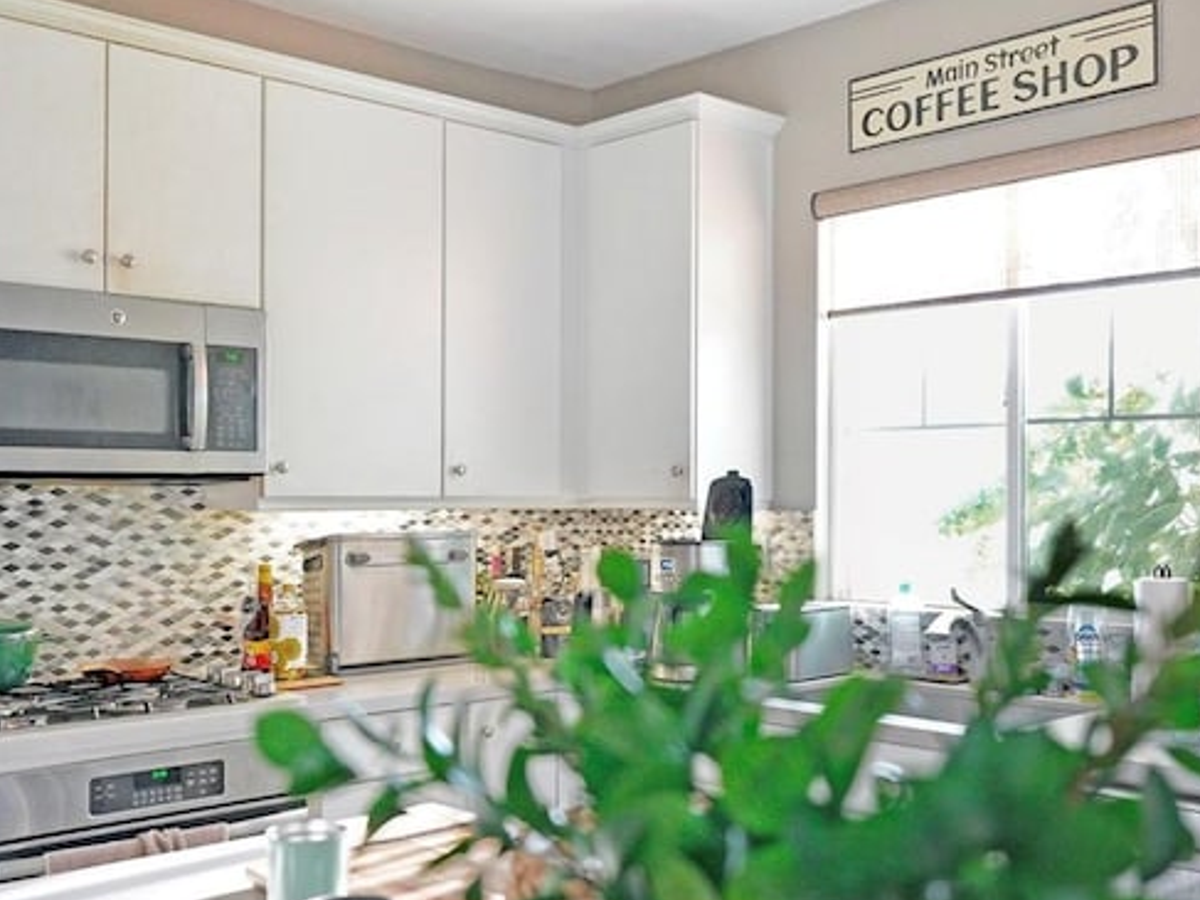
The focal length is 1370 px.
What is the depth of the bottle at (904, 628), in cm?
351.6
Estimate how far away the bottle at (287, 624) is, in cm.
334.0
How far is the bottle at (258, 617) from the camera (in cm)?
340.4
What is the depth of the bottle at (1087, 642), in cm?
313.3
